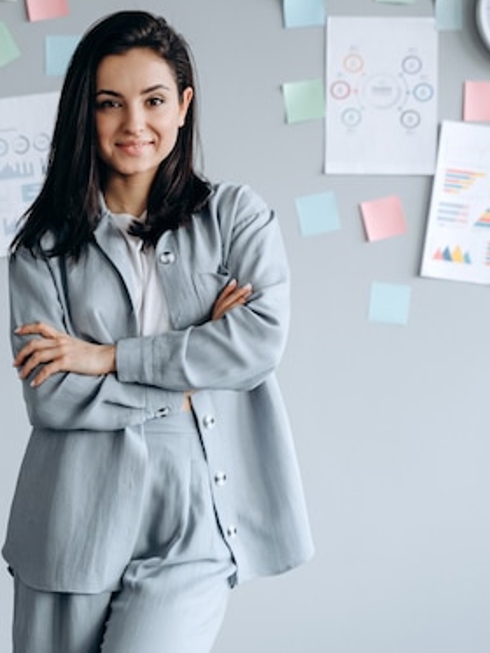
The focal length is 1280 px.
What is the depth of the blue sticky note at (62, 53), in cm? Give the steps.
Edges: (61, 35), (61, 76)
Actual span ≈ 9.1 cm
Span in pixels = 76 - 35 = 41 px
Distance from the camera = focal length * actual span / span in pixels = 1280 * 9.1 / 41 = 284.1 cm
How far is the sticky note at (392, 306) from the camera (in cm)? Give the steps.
Edges: (368, 303), (410, 303)
Actual span ≈ 9.3 cm
Span in pixels = 410 - 368 = 42 px
Distance from the camera = focal length * actual span / span in pixels = 1280 * 9.3 / 42 = 283.4 cm
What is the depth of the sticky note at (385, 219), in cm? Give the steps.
Edges: (362, 224), (404, 215)
Actual span ≈ 9.6 cm
Span in pixels = sqrt((404 - 362)^2 + (224 - 215)^2) = 43 px
Distance from the camera = focal length * actual span / span in pixels = 1280 * 9.6 / 43 = 285.8 cm
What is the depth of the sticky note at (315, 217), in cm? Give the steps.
Edges: (297, 217), (338, 209)
Actual span ≈ 9.2 cm
Span in pixels = sqrt((338 - 297)^2 + (217 - 209)^2) = 42 px
Distance from the camera = focal length * actual span / span in pixels = 1280 * 9.2 / 42 = 280.4 cm
